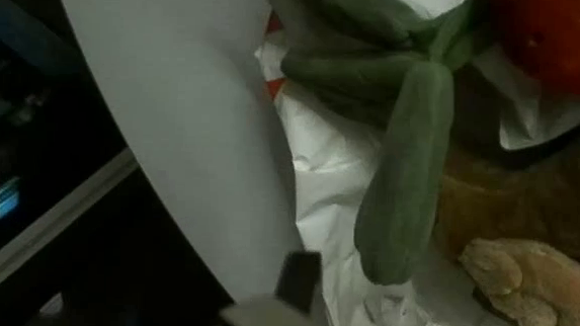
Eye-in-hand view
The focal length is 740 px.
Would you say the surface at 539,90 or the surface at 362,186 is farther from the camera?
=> The surface at 362,186 is deeper.
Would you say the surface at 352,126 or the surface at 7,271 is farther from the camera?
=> The surface at 7,271 is deeper.
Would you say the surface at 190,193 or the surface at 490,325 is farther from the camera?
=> The surface at 190,193 is deeper.
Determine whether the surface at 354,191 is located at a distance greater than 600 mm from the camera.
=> No.
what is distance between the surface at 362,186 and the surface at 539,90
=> Looks like 111 mm.
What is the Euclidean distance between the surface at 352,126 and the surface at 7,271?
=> I'd say 1584 mm.
